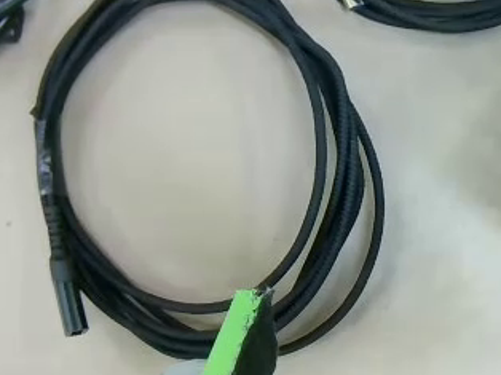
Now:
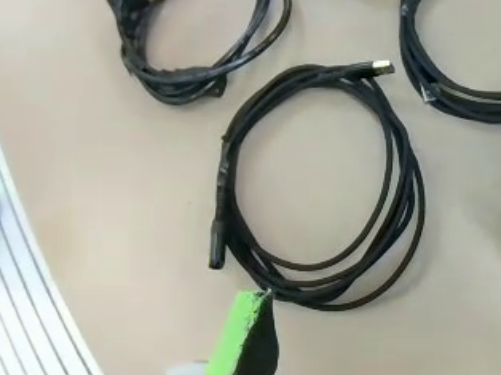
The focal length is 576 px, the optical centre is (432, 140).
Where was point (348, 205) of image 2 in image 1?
[253, 188]
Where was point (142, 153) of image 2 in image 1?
out of view
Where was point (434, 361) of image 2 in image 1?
out of view
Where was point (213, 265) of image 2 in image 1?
[70, 331]
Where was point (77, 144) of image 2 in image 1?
out of view
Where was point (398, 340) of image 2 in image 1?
out of view
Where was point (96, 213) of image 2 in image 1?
out of view
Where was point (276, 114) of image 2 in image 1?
[109, 55]
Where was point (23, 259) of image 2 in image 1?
out of view
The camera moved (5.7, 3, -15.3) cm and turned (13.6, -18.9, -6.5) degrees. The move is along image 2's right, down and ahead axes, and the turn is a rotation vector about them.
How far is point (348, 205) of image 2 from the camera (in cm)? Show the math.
Match in image 1: (253, 188)
Lens distortion: too large to triangulate
Depth by eye ≈ 39.8 cm
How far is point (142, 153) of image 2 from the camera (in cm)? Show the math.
Match in image 1: out of view, so can't triangulate
Depth by eye ≈ 43.1 cm
